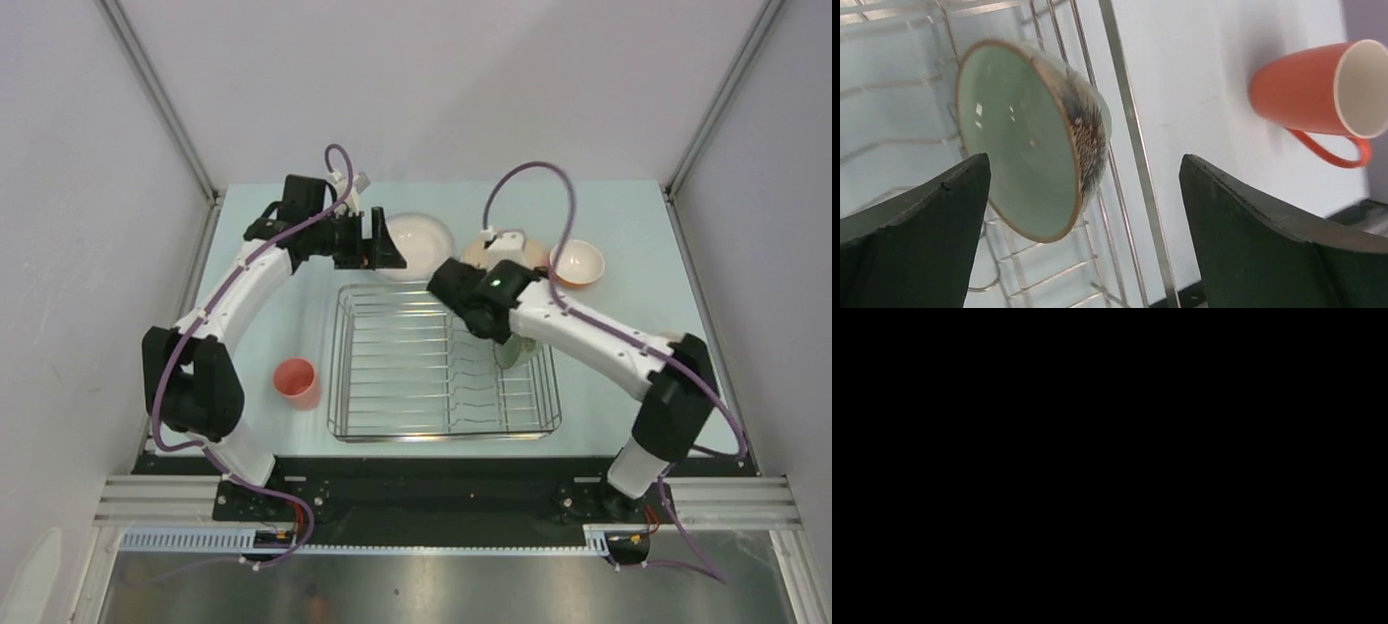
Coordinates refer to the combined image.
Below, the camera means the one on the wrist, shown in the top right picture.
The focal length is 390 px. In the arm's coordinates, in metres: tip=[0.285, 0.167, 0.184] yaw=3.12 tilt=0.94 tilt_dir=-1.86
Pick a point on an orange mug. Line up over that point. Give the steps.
Orange mug: at (1324, 100)
Going straight down, the gripper lands at: (1054, 154)
Gap right in the picture ≈ 0.239 m
Gap up in the picture ≈ 0.034 m
Picture right, in the arm's axes = (cos(yaw), sin(yaw)) = (cos(3.12), sin(3.12)) = (-1.000, 0.022)
Picture up, in the arm's axes = (-sin(yaw), cos(yaw)) = (-0.022, -1.000)
Move = gap right · picture right + gap up · picture up = 0.239 · (-1.000, 0.022) + 0.034 · (-0.022, -1.000) = (-0.240, -0.029) m
New position = tip + move = (0.285, 0.167) + (-0.240, -0.029) = (0.045, 0.138) m
Length of the move = √((-0.240)² + (-0.029)²) = 0.242 m
Already lined up (within 0.02 m)? 0.242 ≥ 0.02, so no
